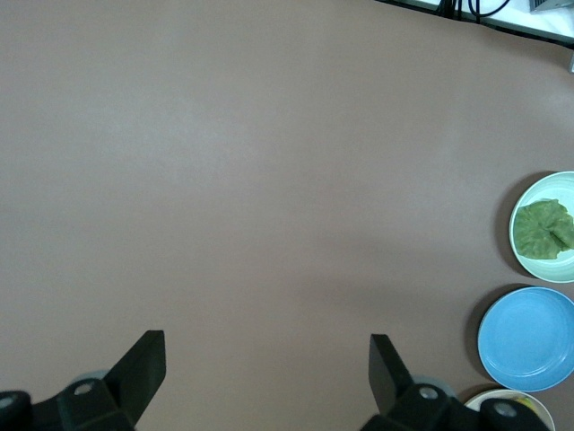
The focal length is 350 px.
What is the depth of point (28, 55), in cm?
58.0
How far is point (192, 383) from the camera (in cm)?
64.0
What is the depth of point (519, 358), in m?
0.644
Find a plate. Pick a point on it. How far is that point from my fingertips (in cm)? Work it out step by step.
Where the fingertips would meet: pixel (267, 351), depth ≈ 16.4 cm
Plate: pixel (526, 329), depth ≈ 64.0 cm
Forward = object depth − fingertip depth = 64.0 − 16.4 = 47.6 cm
Right of the fingertips ≈ 45.1 cm
Down from the fingertips ≈ 14.3 cm
Straight-line distance = √(forward² + right² + down²) = √(47.6² + 45.1² + 14.3²) = 67.1 cm
